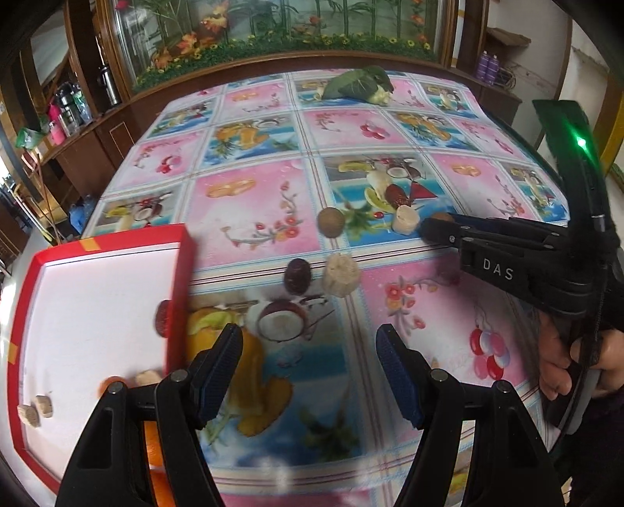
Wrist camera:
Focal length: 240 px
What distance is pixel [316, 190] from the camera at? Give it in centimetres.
22.3
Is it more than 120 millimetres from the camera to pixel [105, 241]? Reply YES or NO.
YES.
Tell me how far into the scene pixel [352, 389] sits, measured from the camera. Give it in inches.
5.1
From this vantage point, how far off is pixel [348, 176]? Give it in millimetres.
233
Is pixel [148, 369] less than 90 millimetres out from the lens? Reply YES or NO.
NO.
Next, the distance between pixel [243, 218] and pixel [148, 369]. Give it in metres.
0.149
